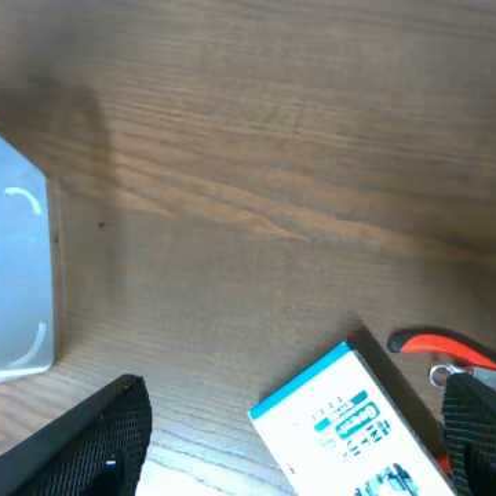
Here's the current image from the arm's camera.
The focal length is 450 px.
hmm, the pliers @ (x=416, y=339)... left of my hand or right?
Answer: Right.
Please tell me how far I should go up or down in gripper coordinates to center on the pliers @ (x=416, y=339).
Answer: Down by 10.3cm.
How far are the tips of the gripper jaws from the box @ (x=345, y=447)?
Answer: 18.2cm.
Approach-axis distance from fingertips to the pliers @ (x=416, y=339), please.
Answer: 16.6cm.
